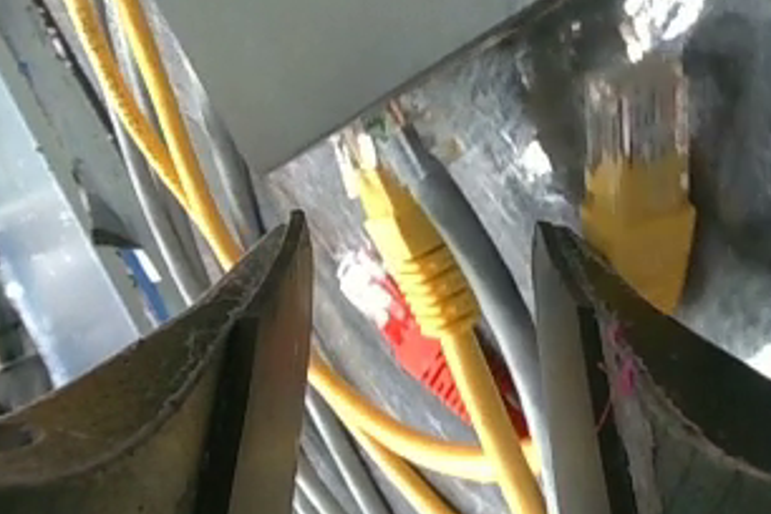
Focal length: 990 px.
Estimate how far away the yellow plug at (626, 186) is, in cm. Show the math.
Physical span: about 1.4 cm
Opposite edges: (588, 186), (686, 186)
Span in pixels = 686 - 588 = 98 px
Depth = focal length * physical span / span in pixels = 990 * 1.4 / 98 = 14.1 cm
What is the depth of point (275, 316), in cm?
11.3
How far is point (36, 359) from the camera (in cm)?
95.1
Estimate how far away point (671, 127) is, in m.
0.131
